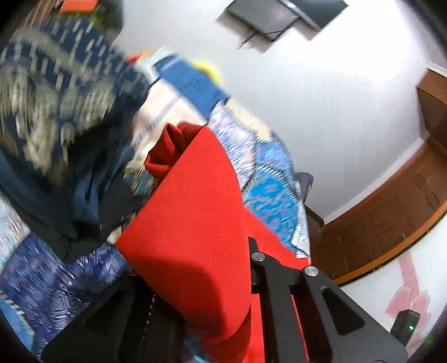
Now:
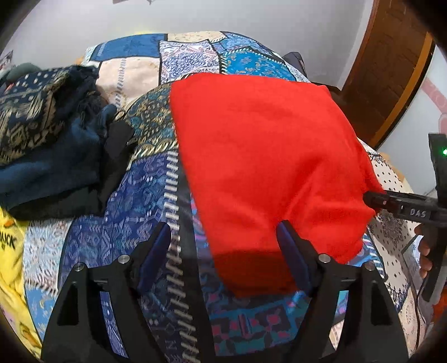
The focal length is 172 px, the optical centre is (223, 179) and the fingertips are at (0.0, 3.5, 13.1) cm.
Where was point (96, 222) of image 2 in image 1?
[54, 260]
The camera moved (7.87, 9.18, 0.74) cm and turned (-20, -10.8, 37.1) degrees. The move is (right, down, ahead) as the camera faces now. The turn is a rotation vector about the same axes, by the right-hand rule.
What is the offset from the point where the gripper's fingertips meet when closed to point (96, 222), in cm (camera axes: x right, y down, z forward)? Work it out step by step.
Same point in image 1: (54, 260)
Lens distortion: noticeable, but triangulation still works here
Corrected for the turn = (54, 260) rotated by (20, 10.8, -37.1) degrees = (169, 247)
Parallax in x = 169 - 96 = 73 px
Pixels from centre = 169 - 223 = -54 px
Depth = (focal length * move right - pixels from centre * move ahead) / parallax = (172 * 7.87 - (-54) * 0.74) / 73 = (1353.64 - (-39.96)) / 73 = 1393.6 / 73 = 19.1 cm
Right of the camera ~ -18.4 cm
Down from the camera ~ 6.2 cm
From the fingertips = (right, down, depth) - fingertips = (-18.4, 6.2, 19.1) - (0.0, 3.5, 13.1) = (-18.4, 2.7, 6.0) cm
Is that point where the fingertips would close? no
